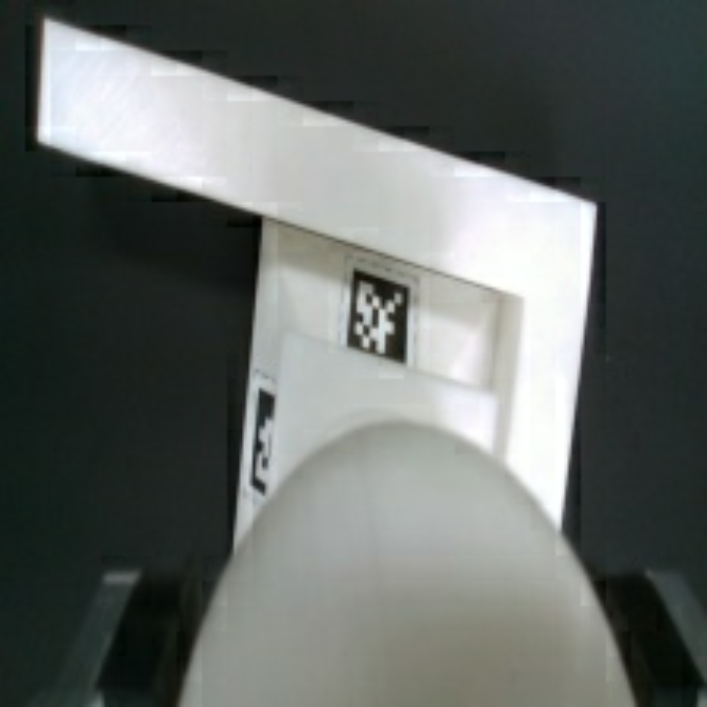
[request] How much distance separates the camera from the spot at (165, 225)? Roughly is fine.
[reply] About 7 in
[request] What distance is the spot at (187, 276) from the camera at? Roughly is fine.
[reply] About 7 in
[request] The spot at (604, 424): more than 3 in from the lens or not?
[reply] Yes
